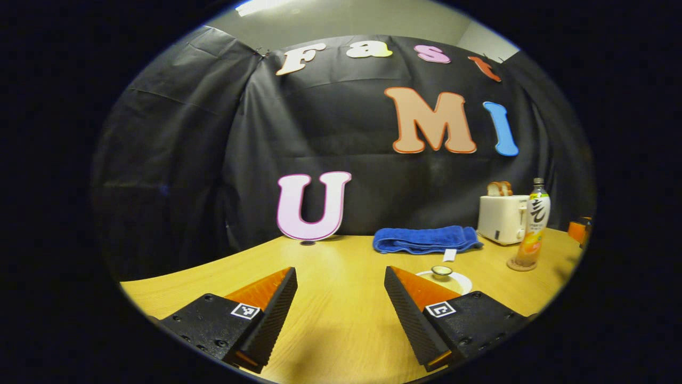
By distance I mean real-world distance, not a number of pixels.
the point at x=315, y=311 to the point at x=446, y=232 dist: 47.8 centimeters
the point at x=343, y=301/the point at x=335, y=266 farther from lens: the point at x=335, y=266
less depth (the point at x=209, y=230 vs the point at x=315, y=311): the point at x=315, y=311
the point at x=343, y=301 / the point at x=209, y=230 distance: 54.6 centimeters
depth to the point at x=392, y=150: 55.6 centimeters
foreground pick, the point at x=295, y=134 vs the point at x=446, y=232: the point at x=446, y=232
